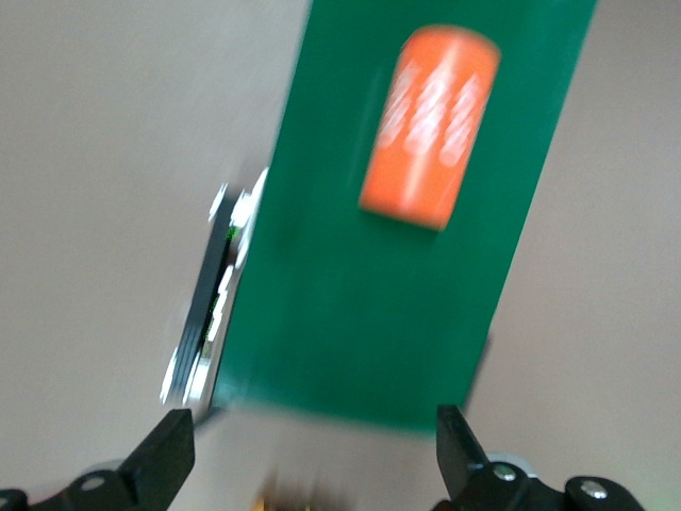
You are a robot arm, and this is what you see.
(1) Tell me how much farther the gripper must advance to line up with the orange cylinder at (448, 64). No need to be exact.
Solution: 48mm
(2) How big is the sideways gap from the hand to the orange cylinder, and which way? No need to be exact.
Solution: 61mm right
(3) If I want the jaws centered on the orange cylinder vertically in the wrist view, how far up or down do I go? No need to be exact.
Solution: 153mm up
